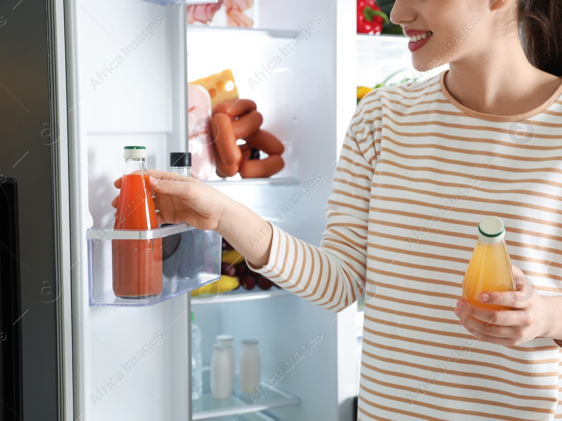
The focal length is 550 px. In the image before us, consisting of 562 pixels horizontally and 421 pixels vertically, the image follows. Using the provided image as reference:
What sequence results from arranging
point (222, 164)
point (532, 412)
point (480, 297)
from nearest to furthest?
point (480, 297), point (532, 412), point (222, 164)

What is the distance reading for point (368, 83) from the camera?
6.73ft

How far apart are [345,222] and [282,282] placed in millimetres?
162

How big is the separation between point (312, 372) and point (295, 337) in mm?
126

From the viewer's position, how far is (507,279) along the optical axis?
68 cm

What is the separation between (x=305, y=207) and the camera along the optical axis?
1.68 meters

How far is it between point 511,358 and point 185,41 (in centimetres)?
72

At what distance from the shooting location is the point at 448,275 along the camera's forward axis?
0.86 metres

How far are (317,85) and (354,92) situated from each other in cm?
12

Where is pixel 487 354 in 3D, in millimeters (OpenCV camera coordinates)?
(324, 226, 855)

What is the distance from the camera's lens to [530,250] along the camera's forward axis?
825mm

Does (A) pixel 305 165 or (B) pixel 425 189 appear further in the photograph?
(A) pixel 305 165

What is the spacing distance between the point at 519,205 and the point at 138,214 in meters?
0.57

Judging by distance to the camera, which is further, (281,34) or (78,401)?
(281,34)

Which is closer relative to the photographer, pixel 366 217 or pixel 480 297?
pixel 480 297

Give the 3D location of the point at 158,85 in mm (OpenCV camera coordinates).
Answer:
(-197, -202, 881)

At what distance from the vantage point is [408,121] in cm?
96

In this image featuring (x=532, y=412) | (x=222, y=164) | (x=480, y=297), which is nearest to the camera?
(x=480, y=297)

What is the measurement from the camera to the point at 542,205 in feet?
2.71

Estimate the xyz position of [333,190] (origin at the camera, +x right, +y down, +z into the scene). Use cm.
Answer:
(10, -4, 100)

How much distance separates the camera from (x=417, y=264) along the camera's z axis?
0.89 metres

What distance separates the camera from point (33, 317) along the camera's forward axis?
756 millimetres

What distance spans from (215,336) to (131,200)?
1248mm
